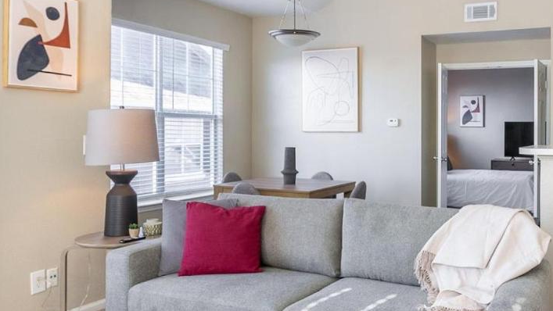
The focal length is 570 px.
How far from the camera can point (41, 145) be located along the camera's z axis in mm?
3527

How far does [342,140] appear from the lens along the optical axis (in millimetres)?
6465

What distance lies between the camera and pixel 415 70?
237 inches

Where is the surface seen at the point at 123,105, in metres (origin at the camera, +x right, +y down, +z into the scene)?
(-1.33, -0.43, 5.11)

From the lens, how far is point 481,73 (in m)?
9.70

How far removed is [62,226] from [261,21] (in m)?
4.04

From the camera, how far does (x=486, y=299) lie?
2.33m

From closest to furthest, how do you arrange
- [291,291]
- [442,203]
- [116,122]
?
[291,291] < [116,122] < [442,203]

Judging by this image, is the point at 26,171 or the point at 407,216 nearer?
the point at 407,216

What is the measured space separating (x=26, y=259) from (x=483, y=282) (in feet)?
8.56

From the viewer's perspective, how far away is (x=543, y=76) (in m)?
5.77

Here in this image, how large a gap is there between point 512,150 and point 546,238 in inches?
298

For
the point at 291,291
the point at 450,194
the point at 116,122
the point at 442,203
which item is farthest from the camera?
the point at 450,194

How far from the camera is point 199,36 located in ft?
19.8

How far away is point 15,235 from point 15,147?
1.68ft

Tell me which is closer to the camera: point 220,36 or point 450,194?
point 220,36

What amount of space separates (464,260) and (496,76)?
794cm

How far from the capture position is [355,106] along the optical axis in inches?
250

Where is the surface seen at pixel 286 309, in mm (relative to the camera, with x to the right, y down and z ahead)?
(45, 675, 2464)

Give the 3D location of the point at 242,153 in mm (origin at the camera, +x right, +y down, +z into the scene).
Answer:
(-399, -21, 6886)

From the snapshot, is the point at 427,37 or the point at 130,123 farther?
the point at 427,37

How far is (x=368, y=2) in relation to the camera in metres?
6.27

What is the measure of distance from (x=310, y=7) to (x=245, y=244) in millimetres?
4033
